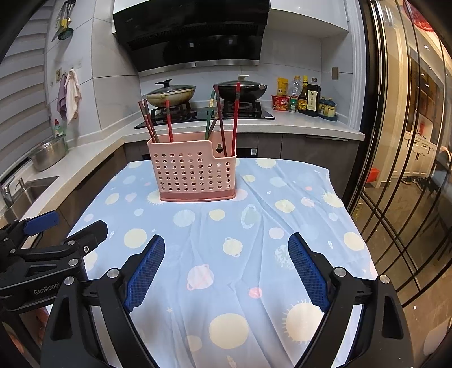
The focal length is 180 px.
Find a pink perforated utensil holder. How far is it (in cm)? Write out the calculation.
Position in the image: (192, 169)
Opposite edges: (153, 169), (235, 165)
Size in pixels = √((235 − 153)² + (169 − 165)²) = 82 px
Physical size ≈ 17.9 cm
Distance = focal length × physical size ÷ size in pixels = 180 × 17.9 ÷ 82 = 39.3 cm
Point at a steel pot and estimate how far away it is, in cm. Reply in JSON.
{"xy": [179, 93], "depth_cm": 85.7}
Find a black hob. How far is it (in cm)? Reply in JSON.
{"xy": [248, 110], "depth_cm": 95.4}
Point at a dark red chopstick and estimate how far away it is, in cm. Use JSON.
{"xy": [168, 115], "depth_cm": 35.7}
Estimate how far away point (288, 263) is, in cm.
26.3
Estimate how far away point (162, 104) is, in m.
0.878
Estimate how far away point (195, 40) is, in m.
0.815
